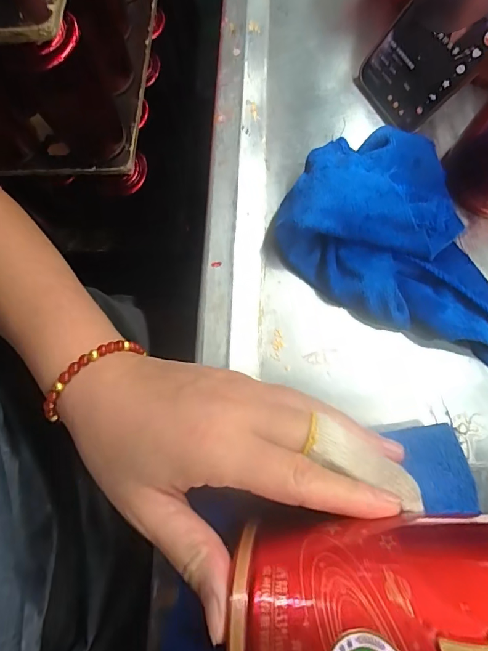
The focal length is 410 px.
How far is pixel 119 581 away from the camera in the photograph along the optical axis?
330 mm

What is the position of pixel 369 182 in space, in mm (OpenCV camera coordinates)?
(81, -97, 257)

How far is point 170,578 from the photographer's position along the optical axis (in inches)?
9.93

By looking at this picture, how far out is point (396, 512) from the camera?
0.200 meters

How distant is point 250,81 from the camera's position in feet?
1.039

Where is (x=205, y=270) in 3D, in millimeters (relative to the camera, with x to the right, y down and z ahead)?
(-29, -46, 293)

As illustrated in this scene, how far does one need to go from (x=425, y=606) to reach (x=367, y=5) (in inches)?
17.29

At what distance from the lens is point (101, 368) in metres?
0.229

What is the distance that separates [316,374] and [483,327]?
0.107 m

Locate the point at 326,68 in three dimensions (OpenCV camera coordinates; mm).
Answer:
(73, -231, 325)

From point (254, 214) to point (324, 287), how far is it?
7.6cm

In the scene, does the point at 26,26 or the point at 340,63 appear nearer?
the point at 26,26

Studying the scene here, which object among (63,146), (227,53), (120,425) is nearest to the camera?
(120,425)

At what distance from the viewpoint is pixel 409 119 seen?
29.9 cm

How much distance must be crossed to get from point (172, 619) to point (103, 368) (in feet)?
0.420

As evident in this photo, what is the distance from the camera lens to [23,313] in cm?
24.1

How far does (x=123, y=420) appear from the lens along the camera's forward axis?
20.4 cm

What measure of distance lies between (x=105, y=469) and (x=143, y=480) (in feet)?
0.071

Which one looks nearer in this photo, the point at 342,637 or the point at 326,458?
the point at 342,637

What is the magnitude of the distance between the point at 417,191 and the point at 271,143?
11.8 centimetres

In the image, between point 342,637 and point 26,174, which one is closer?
point 342,637

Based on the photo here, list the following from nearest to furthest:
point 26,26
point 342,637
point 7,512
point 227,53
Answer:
1. point 342,637
2. point 7,512
3. point 26,26
4. point 227,53

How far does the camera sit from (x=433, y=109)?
28.5cm
